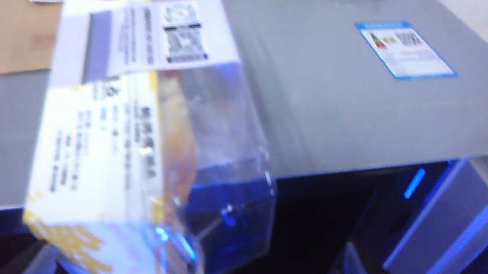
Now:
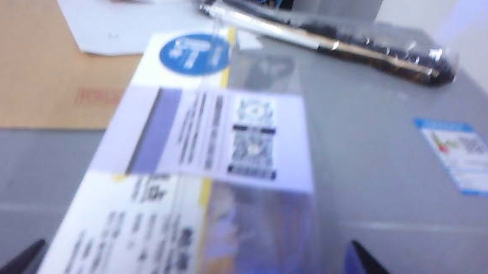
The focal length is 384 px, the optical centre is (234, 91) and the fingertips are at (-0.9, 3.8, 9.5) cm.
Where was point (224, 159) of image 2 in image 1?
[162, 54]
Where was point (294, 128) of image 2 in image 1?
[216, 19]
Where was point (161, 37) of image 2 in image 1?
out of view
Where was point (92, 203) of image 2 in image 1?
[60, 108]
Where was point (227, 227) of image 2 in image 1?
[178, 99]
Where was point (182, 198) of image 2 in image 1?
[134, 88]
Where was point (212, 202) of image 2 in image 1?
[161, 85]
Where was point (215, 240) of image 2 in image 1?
[170, 109]
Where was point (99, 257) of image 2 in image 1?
[80, 142]
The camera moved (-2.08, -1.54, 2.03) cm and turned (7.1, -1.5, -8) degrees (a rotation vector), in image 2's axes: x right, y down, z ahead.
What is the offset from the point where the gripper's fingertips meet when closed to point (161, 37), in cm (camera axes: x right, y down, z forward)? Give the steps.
Same point in image 1: out of view, so can't triangulate
Depth ~ 15.7 cm
Right of the camera = (x - centre x) * depth / focal length = (161 - 234) * 15.7 / 384 = -3.0 cm
Down from the camera = (y - centre y) * depth / focal length = (37 - 91) * 15.7 / 384 = -2.2 cm
From the fingertips = (right, down, depth) - fingertips = (-3.0, -2.2, 15.7) - (-0.9, 3.8, 9.5) = (-2.1, -6.0, 6.2) cm
Between the fingers? no
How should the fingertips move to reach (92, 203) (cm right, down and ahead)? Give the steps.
Same point in image 1: (60, 108)
Lens distortion: small
Corrected for the turn = (60, 108) rotated by (-7.1, 1.5, 8) degrees = (66, 132)
Parallax in y = 132 - 203 = -71 px
Pixels from centre = 132 - 91 = 41 px
Depth = (focal length * move down - pixels from centre * move ahead) / parallax = (384 * (-1.54) - 41 * 2.03) / (-71) = (-591.36 - 83.23) / (-71) = -674.59 / (-71) = 9.5 cm
Right of the camera = (x - centre x) * depth / focal length = (92 - 234) * 9.5 / 384 = -3.5 cm
Down from the camera = (y - centre y) * depth / focal length = (203 - 91) * 9.5 / 384 = 2.8 cm
From the fingertips = (right, down, depth) - fingertips = (-3.5, 2.8, 9.5) - (-0.9, 3.8, 9.5) = (-2.6, -1.0, 0.0) cm
Between the fingers? maybe
